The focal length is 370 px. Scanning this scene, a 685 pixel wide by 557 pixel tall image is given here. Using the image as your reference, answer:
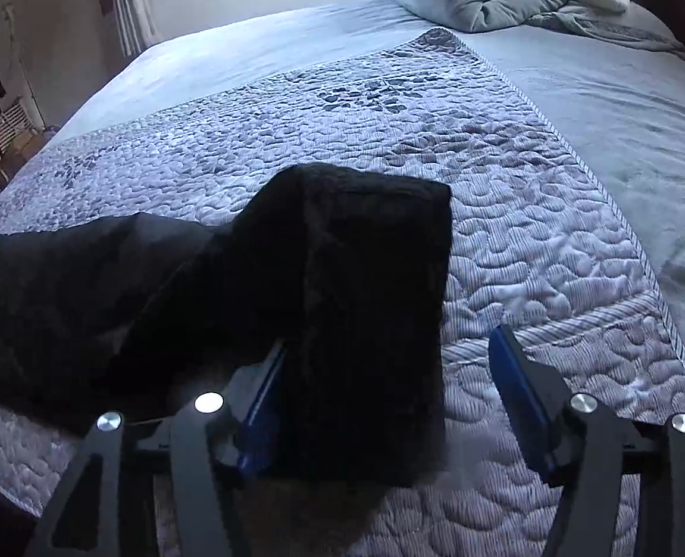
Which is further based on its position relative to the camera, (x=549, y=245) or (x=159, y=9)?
(x=159, y=9)

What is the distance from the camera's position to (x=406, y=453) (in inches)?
6.50

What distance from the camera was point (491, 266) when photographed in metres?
0.24

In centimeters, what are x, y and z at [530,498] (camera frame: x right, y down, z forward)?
(9.1, 11.8, 14.7)

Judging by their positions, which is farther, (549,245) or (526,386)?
(549,245)

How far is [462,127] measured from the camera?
36.8 cm

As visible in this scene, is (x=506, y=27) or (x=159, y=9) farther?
(x=159, y=9)

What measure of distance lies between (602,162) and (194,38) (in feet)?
4.91

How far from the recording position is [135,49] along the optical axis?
1.58 metres

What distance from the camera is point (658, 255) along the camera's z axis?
21.1 centimetres

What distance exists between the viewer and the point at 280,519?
169mm

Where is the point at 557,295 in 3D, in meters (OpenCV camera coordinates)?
(0.142, 0.014, 0.215)

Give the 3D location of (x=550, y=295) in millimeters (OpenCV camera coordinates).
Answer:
(137, 14, 216)

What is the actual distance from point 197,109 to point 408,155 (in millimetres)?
503

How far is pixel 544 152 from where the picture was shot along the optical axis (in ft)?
1.02

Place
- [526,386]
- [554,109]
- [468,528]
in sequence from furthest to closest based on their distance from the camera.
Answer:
[554,109] → [468,528] → [526,386]

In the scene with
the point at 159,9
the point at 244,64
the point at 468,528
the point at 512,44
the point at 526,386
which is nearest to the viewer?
the point at 526,386

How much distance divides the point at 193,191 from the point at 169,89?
0.64m

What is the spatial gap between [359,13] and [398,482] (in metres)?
1.23

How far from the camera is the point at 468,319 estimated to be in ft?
0.74

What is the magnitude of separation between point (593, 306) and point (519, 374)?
6.64 inches

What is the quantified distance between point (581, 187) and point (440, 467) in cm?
26.2

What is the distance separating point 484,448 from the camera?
17.2cm
